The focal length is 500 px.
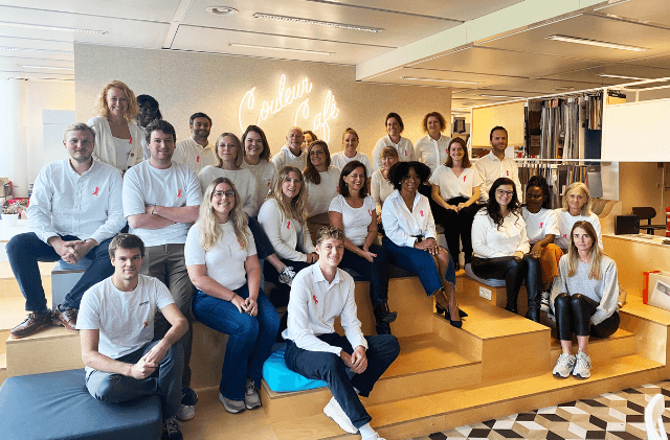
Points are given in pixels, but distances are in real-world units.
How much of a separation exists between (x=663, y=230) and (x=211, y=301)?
19.6 feet

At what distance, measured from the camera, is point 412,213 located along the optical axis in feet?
14.0

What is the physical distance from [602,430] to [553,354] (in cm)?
80

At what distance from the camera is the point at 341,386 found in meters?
2.90

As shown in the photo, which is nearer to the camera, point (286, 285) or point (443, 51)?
point (286, 285)

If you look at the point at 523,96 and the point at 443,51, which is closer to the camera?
the point at 443,51

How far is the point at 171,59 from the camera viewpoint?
6078 millimetres

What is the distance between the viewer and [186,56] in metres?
6.16

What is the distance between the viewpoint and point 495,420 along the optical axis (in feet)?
11.5

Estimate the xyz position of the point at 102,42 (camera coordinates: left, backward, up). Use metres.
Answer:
(2.66, -5.67, 2.03)

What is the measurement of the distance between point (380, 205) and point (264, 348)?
229cm

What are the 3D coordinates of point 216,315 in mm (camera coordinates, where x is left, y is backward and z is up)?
(774, -3234, -621)

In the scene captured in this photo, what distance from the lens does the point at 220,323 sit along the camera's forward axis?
3238 mm

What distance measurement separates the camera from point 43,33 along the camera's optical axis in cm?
540

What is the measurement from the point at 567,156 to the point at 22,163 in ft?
31.9

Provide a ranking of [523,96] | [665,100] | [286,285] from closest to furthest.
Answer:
1. [286,285]
2. [665,100]
3. [523,96]

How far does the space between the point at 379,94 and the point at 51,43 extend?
429 centimetres

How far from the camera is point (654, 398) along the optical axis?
196cm

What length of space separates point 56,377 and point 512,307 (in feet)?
11.8

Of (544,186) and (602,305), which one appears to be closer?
(602,305)

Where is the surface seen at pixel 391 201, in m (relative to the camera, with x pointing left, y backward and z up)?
(-0.49, -4.33, 0.16)

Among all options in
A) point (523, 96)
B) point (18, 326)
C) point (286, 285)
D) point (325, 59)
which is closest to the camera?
point (18, 326)

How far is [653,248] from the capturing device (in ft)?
16.5
